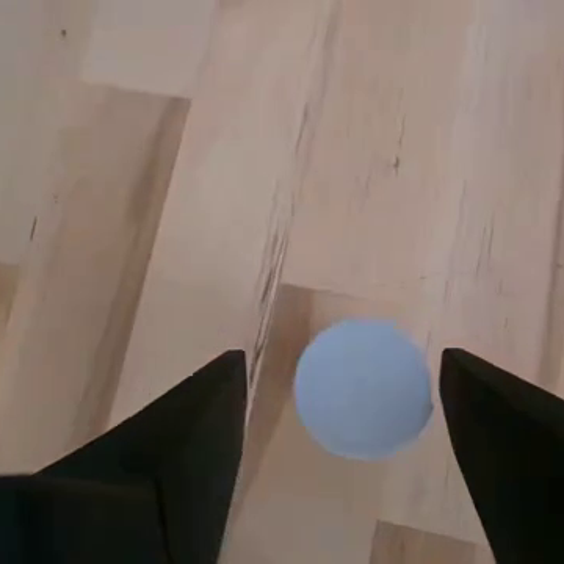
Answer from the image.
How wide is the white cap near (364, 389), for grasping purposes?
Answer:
Probably around 0.024 metres.
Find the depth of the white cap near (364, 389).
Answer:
I'd say 0.091 metres.
